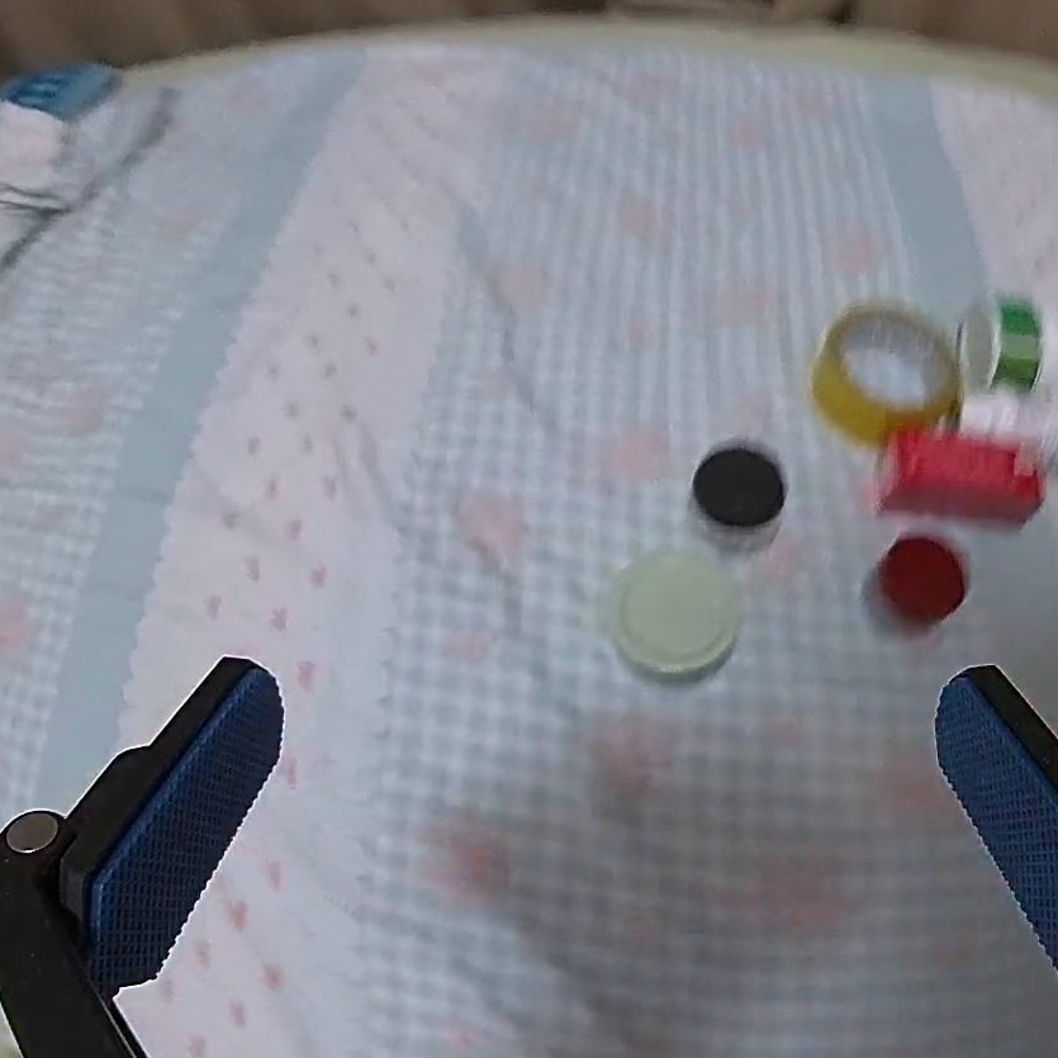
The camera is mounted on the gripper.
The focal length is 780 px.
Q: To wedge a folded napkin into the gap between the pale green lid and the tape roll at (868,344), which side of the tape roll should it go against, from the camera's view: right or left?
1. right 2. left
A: 2
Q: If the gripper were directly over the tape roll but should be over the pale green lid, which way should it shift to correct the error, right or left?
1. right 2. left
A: 2
